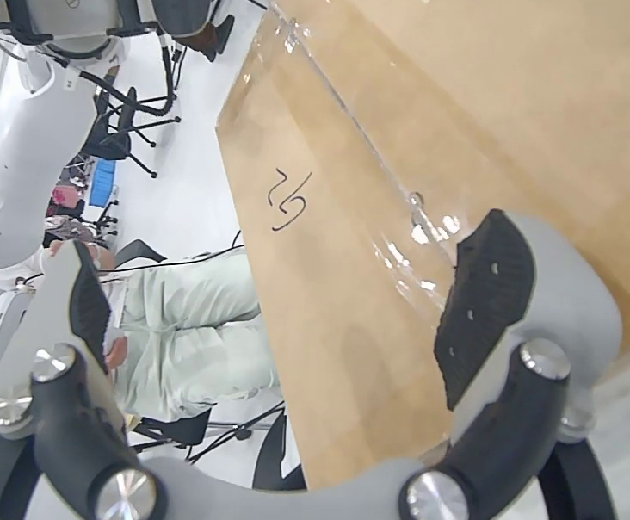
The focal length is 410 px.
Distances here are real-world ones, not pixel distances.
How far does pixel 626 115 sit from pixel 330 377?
13.8 centimetres

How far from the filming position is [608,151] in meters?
0.102

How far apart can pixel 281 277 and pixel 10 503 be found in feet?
0.523

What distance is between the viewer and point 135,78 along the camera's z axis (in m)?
3.928

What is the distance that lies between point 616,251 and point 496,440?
0.062 m

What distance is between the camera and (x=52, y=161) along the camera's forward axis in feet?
1.401

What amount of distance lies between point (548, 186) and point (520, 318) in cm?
5.3

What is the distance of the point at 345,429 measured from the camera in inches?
6.57

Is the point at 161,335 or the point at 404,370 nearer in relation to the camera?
the point at 404,370

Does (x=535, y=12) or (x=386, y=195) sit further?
(x=386, y=195)

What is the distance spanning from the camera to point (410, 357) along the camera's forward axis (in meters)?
0.146

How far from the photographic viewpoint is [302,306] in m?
0.203

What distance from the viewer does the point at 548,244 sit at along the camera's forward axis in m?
0.087

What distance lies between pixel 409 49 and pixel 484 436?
0.153 m

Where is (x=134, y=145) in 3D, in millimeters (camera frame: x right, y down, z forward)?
(-1775, -1086, 3763)

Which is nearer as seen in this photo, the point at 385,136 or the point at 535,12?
the point at 535,12

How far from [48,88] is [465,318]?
42.8 centimetres

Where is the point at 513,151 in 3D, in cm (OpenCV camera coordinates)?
(6.0, -3.2, 12.3)

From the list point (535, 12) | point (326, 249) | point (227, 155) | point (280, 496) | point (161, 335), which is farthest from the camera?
point (161, 335)

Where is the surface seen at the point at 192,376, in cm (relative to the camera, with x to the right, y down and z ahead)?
(-28.5, 26.6, 92.7)

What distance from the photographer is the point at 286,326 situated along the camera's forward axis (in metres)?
0.212

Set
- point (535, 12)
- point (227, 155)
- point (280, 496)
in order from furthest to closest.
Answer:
point (227, 155)
point (535, 12)
point (280, 496)

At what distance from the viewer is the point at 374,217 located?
170mm
